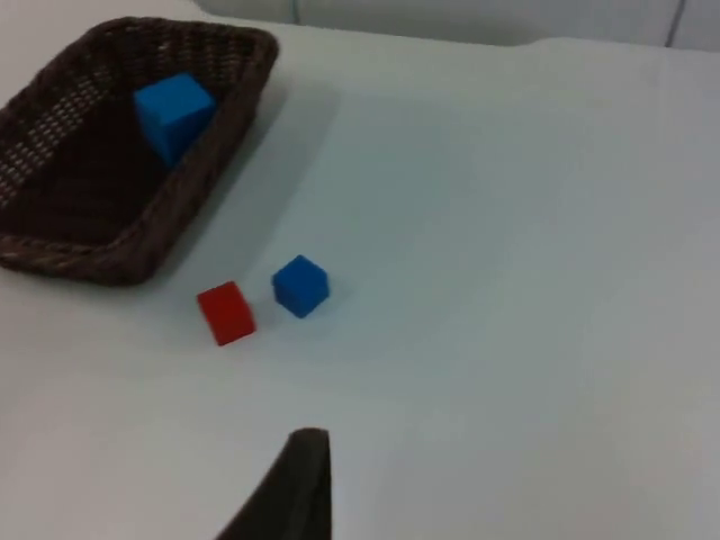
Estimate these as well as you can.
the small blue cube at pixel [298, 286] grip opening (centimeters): 4
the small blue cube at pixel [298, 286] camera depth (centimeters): 48
